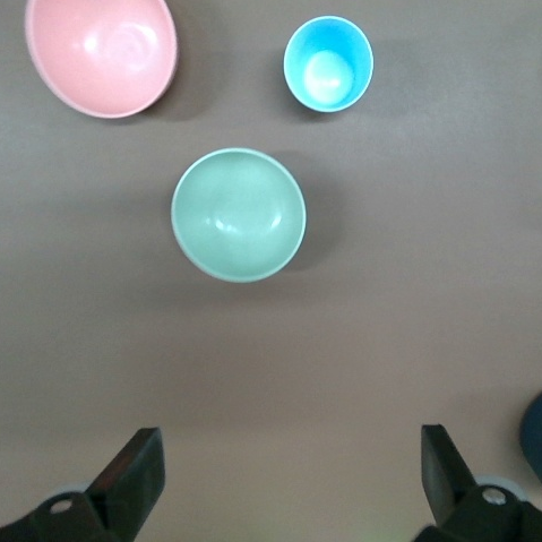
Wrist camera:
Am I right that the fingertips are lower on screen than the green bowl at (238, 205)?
Yes.

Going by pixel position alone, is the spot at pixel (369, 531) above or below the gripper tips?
The spot at pixel (369, 531) appears below the gripper tips in the picture.

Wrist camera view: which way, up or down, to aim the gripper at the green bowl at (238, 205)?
For pointing at the green bowl at (238, 205), the required shift in the wrist image is up.

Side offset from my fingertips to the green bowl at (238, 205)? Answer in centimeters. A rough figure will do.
The TCP must translate sideways to align with the green bowl at (238, 205), by 8 cm left.

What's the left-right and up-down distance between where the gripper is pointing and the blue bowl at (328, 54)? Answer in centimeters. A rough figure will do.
Lining up the fingers on the blue bowl at (328, 54) means moving them 2 cm right and 25 cm up.

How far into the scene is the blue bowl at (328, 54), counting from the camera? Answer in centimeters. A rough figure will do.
The z-distance from the camera to the blue bowl at (328, 54) is 44 cm.

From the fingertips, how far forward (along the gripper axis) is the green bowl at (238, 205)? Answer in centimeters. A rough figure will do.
The axial distance from the jaws to the green bowl at (238, 205) is 33 cm.

